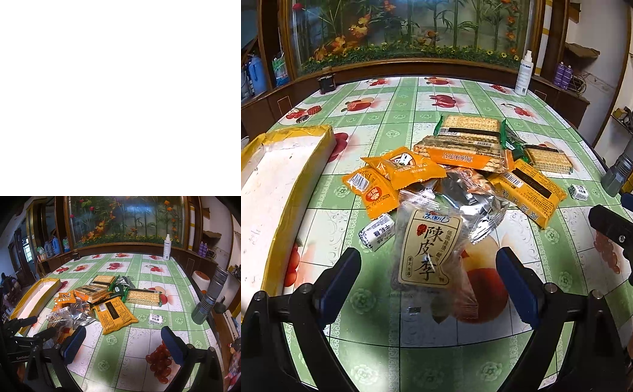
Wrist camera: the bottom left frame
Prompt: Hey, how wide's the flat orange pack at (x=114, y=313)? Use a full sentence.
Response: The physical width of the flat orange pack at (x=114, y=313) comes out to 6.8 cm.

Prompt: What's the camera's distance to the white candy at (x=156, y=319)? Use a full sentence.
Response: Along the camera's viewing axis, the white candy at (x=156, y=319) is 19.1 cm out.

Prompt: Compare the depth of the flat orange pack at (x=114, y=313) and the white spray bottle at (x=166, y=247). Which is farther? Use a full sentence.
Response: Comparing how far the flat orange pack at (x=114, y=313) and the white spray bottle at (x=166, y=247) are from the camera, the farther is the white spray bottle.

